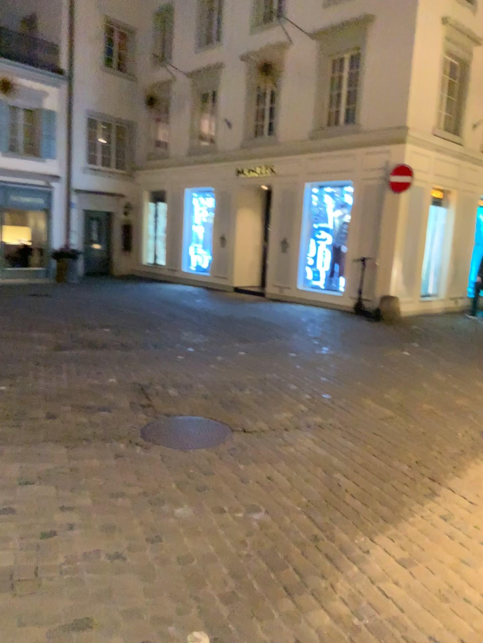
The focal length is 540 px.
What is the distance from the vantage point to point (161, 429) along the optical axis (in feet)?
14.2

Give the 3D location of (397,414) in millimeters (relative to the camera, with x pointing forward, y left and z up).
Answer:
(4867, -1416, -904)

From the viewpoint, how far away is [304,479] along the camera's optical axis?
3.50 m

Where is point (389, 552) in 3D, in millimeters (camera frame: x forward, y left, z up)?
(2670, -739, -1181)

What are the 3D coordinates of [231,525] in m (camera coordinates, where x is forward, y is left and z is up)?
(2.86, 0.05, -1.12)

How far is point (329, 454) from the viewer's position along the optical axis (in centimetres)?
394

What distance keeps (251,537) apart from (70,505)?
40.7 inches

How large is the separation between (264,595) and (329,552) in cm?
49

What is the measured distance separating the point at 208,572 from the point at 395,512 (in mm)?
1224

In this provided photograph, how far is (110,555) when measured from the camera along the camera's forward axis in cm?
253

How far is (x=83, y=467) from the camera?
3.51 m

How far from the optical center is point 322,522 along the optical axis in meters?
2.94

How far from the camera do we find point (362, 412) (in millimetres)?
4930

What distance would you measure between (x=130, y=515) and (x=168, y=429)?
56.5 inches

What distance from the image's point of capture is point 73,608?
2.17 m

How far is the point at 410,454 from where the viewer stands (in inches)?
156
